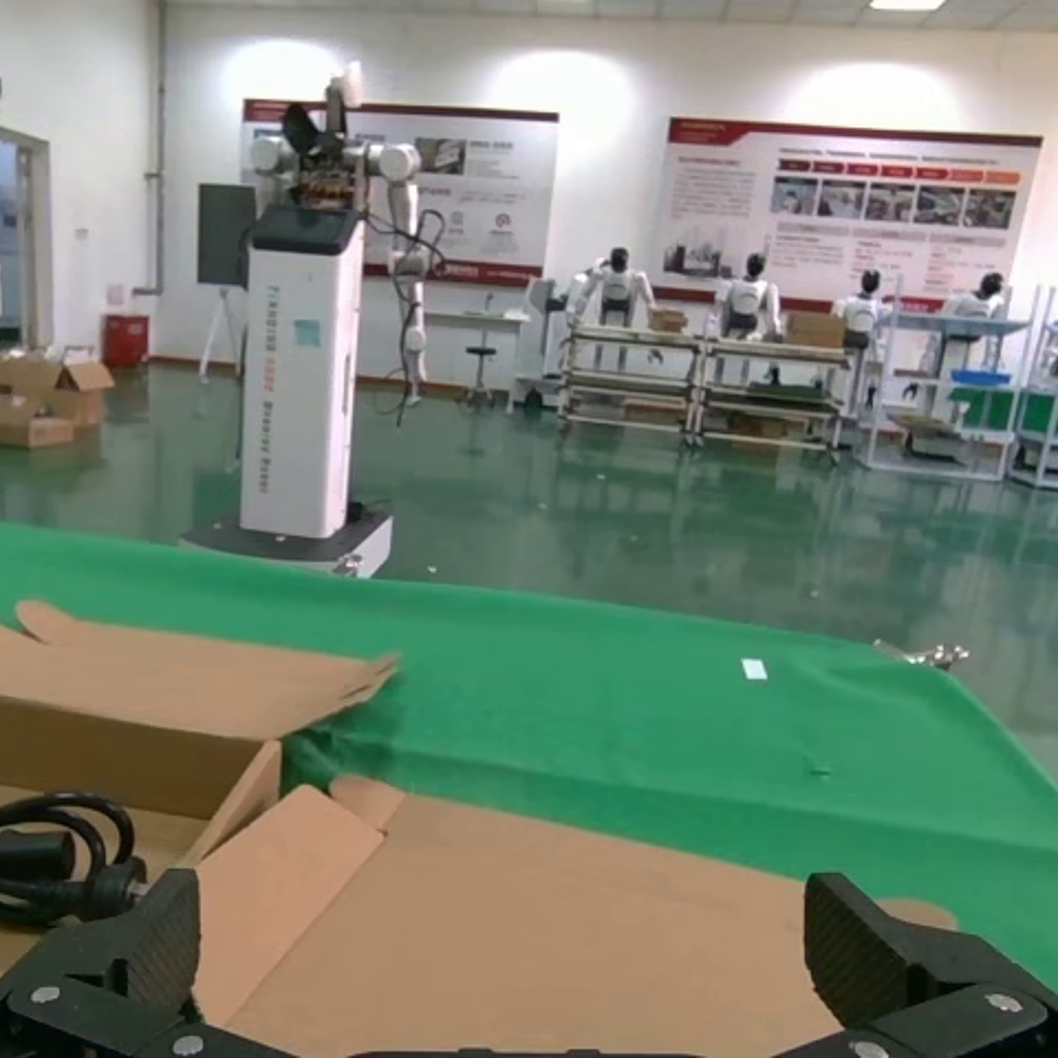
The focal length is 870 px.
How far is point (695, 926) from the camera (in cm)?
39.7
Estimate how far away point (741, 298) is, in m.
5.926
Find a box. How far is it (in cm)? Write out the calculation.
Position in the image: (812, 329)
Edges: (787, 326), (843, 333)
Apparent size = sqrt((843 - 787)**2 + (333 - 326)**2) = 56 px
Actual size ~ 37.4 cm
Distance from the camera = focal length * actual size / apparent size = 870 * 37.4 / 56 = 581.0 cm
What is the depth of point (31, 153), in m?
6.046
